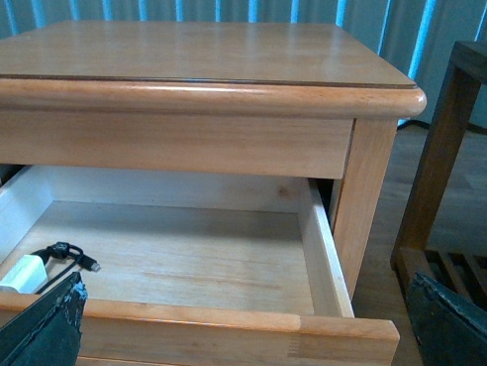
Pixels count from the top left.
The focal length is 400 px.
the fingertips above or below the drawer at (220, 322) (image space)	above
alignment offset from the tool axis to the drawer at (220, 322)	0.0 centimetres left and 11.1 centimetres down
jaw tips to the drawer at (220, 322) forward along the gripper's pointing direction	8.6 centimetres
